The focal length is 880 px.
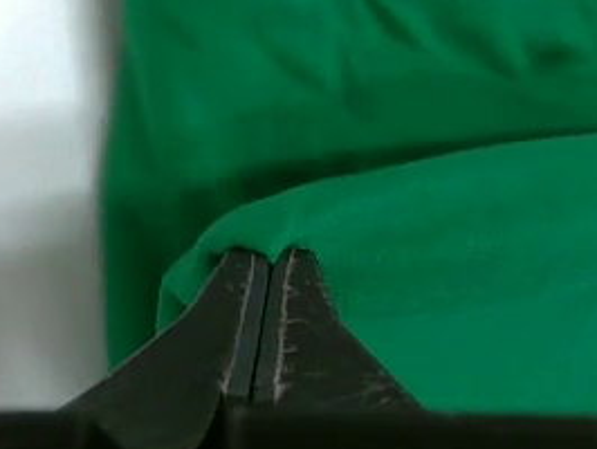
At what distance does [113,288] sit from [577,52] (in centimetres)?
17.1

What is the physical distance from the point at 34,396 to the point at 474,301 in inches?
7.31

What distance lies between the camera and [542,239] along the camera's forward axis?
0.796 feet

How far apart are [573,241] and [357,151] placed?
0.067 metres

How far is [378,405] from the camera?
0.082 metres

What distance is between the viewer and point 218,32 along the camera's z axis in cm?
19.7

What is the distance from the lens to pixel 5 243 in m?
0.185

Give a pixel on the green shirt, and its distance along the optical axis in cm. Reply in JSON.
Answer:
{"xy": [369, 34], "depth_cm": 22.7}

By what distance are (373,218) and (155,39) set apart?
6.7cm

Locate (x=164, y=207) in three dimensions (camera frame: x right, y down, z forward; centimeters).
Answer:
(-3.0, -0.4, 20.1)

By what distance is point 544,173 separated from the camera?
0.238 metres

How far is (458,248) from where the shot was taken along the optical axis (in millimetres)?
233

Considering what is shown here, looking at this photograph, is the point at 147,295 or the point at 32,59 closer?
the point at 147,295

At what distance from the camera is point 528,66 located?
10.53 inches

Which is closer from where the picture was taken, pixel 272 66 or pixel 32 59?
pixel 32 59

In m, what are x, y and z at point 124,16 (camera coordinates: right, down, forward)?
(-0.037, -0.044, 0.185)

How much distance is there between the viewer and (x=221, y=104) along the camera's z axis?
0.668 feet
